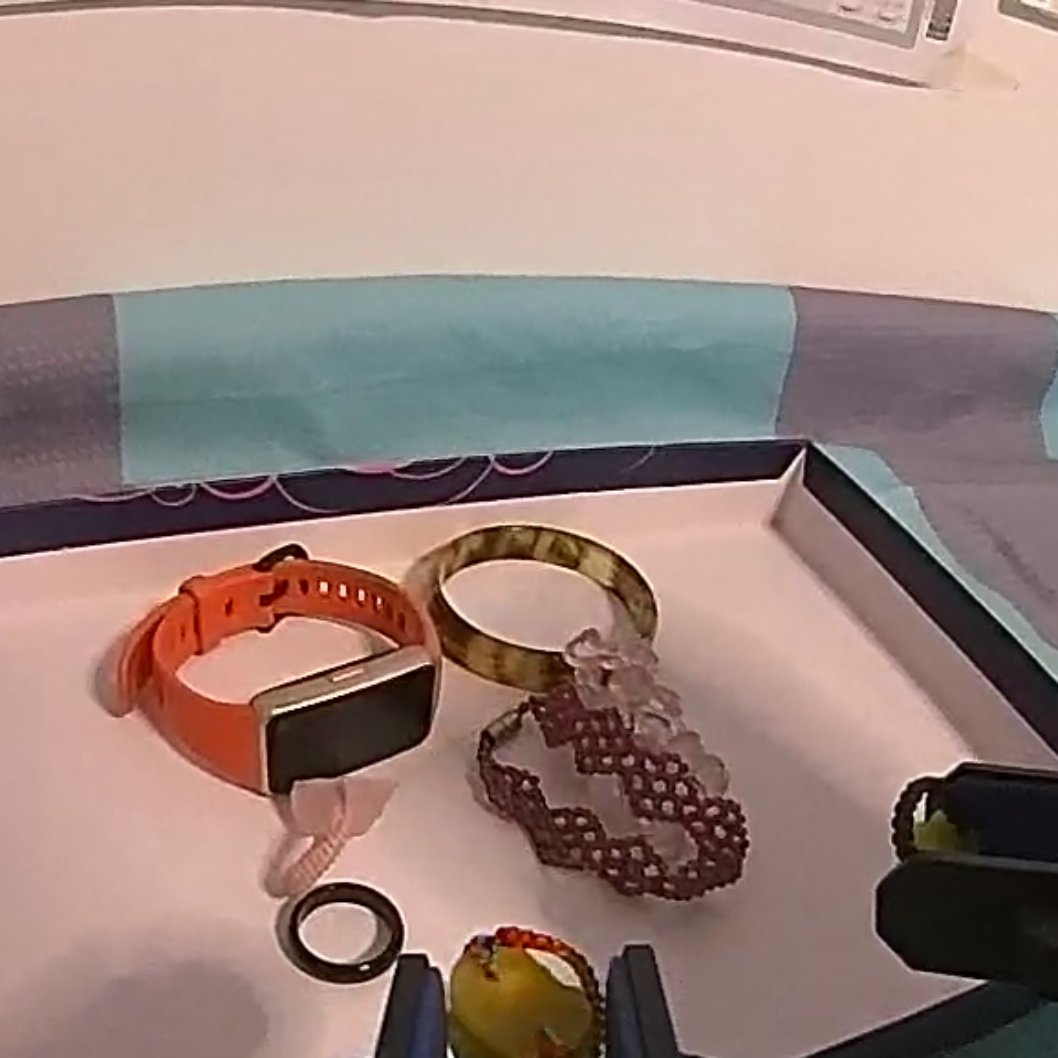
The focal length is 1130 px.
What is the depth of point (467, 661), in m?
0.277
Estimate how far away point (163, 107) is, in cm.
29.4
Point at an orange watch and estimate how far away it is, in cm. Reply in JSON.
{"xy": [339, 720], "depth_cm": 23.3}
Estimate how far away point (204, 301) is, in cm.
32.8
